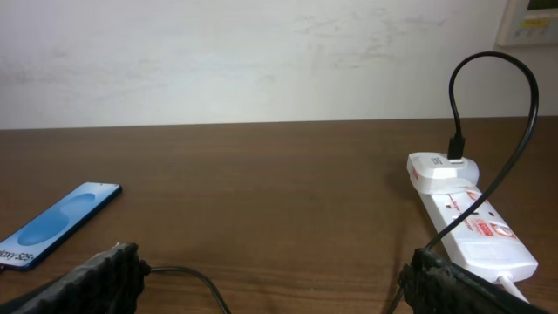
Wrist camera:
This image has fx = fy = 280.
From where this photo was taken, how far away is the point at (391, 30)?
Answer:
The camera's distance to the point at (391, 30) comes out to 51.9 centimetres.
Using depth, how far is the point at (289, 249) from the point at (446, 236)?
Answer:
The straight-line distance between the point at (289, 249) and the point at (446, 236) is 16.6 centimetres.
Distance between the point at (404, 216) and the point at (329, 52) please
Answer:
The Euclidean distance from the point at (404, 216) to the point at (329, 52) measures 34.8 centimetres.
The point at (204, 266): less than 50 centimetres from camera? (yes/no)
Answer:
Yes
Range to the point at (329, 52)?
Answer:
The estimated depth of the point at (329, 52) from the camera is 55.1 centimetres.
